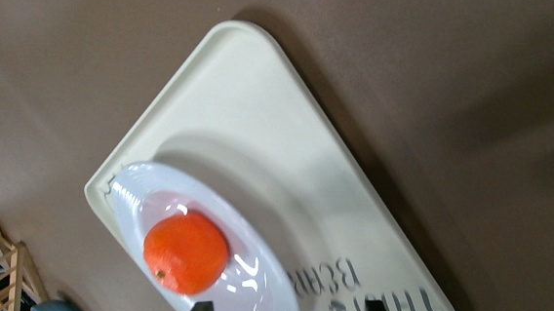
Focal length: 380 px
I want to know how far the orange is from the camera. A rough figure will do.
12 inches.
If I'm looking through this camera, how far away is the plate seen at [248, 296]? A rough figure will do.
15 inches.
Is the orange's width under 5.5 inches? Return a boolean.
True
